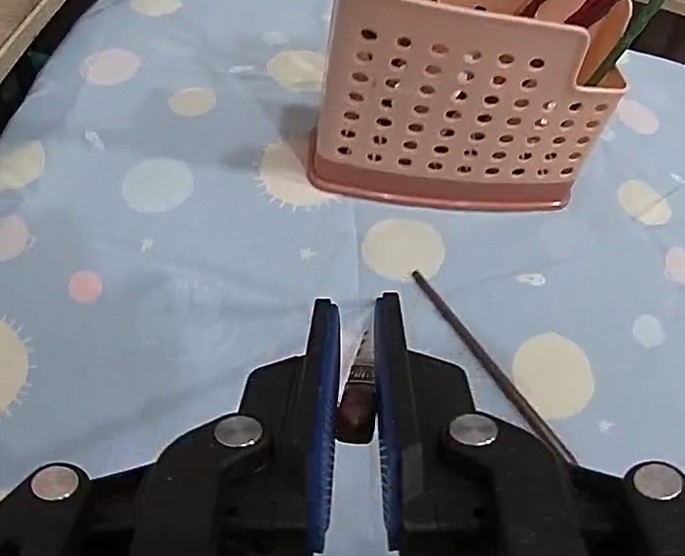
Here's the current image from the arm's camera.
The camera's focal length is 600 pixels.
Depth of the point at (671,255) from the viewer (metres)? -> It's about 0.393 m away.
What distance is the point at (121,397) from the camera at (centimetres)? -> Close to 28.9 cm.
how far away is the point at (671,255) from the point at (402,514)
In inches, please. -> Best guess: 15.6 in.
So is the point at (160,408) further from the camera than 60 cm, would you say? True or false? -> False
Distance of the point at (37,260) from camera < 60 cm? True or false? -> True
